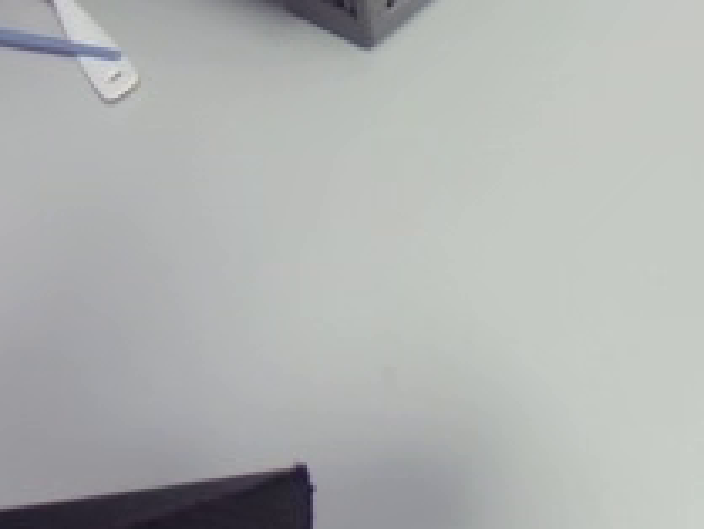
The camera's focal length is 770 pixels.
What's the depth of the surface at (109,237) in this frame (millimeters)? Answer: 256
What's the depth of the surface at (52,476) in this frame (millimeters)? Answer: 224
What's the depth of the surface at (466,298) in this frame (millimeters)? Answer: 224
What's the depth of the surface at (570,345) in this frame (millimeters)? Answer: 212
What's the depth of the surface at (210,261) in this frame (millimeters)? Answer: 245
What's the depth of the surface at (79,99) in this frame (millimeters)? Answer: 288
